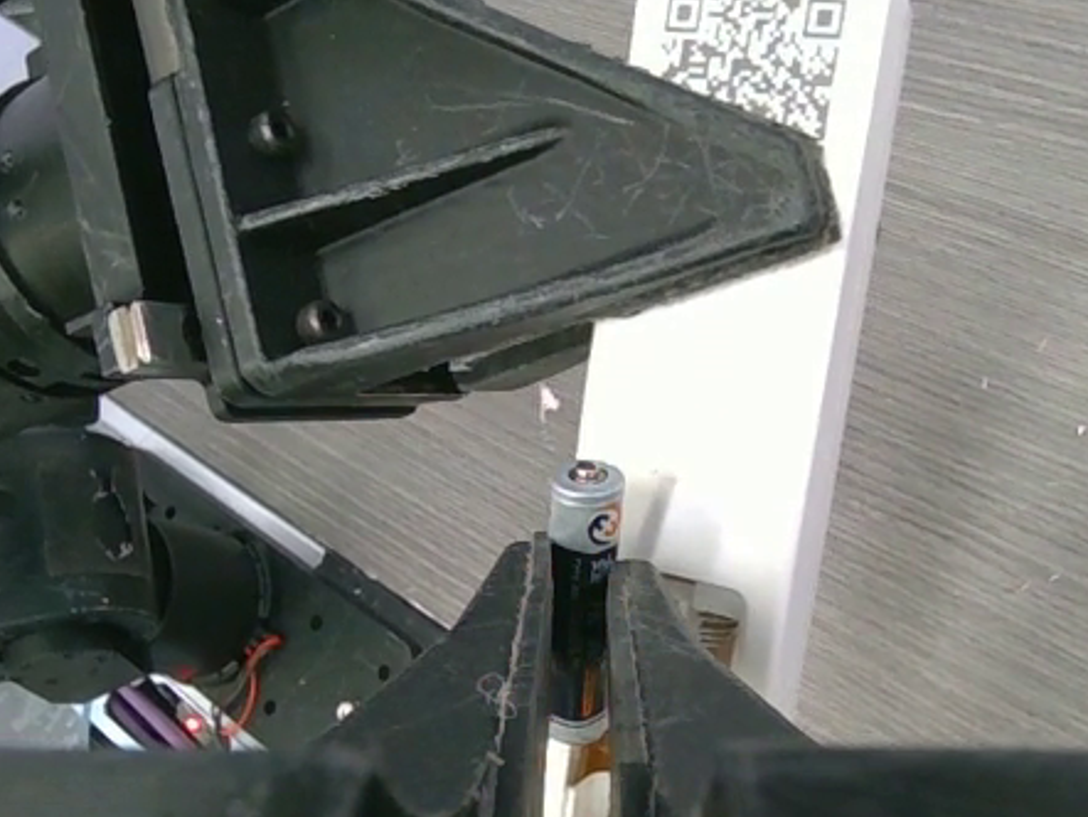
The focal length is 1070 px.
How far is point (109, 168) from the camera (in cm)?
15.6
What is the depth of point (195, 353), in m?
0.154
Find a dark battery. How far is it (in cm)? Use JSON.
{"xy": [584, 525], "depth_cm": 13.6}
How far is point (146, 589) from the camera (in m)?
0.359
